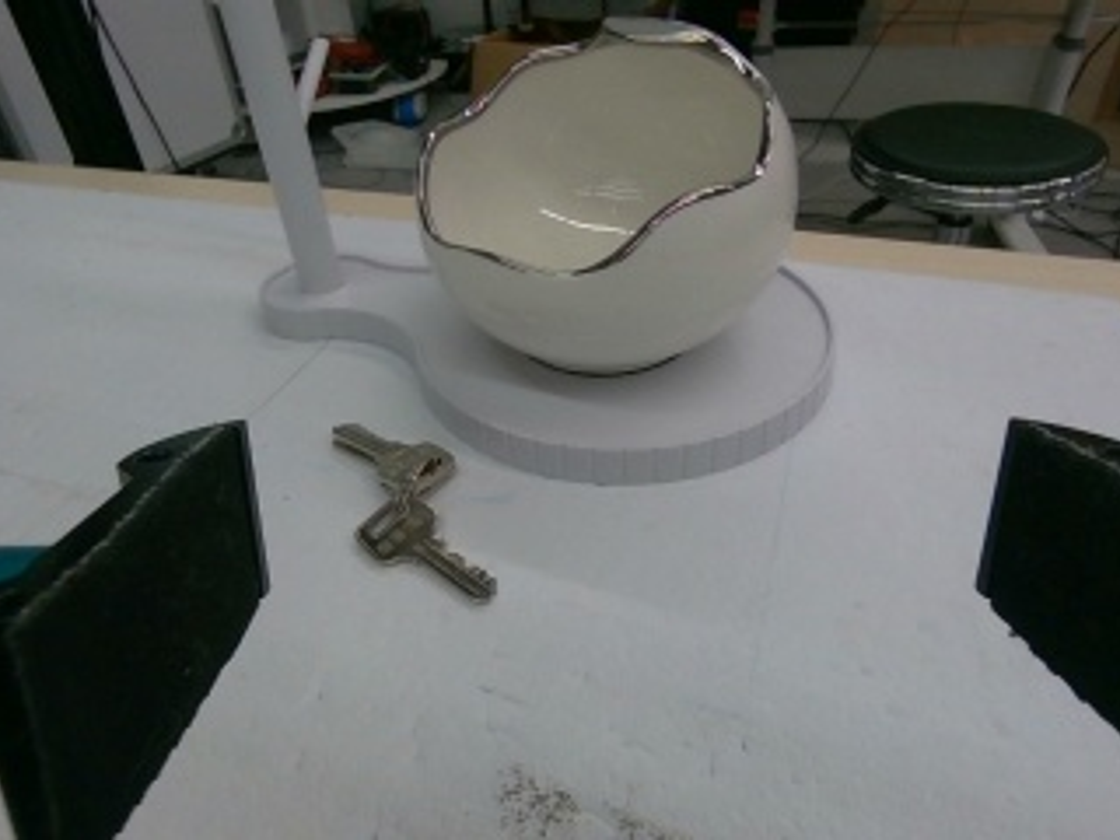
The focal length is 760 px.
To fit around the white bowl at pixel (x=607, y=176), the fingers should spread 13 centimeters.
Of the two, the white bowl at pixel (x=607, y=176) and the key at pixel (x=397, y=533), the one nearest the camera is the key.
The z-distance from the camera to the white stand at pixel (x=666, y=425) is 26 centimeters.
